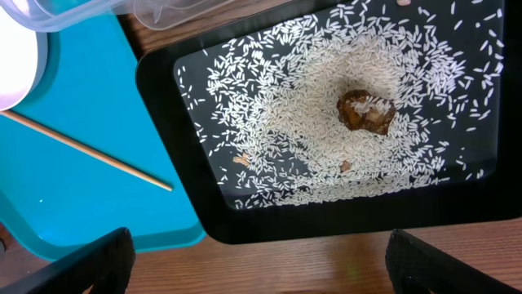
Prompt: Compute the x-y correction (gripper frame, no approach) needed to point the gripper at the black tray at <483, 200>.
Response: right 18.5cm, down 6.0cm

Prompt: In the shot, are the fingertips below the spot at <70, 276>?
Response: no

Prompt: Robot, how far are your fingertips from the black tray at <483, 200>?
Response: roughly 22.3cm

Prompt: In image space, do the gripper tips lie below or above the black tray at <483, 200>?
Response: below

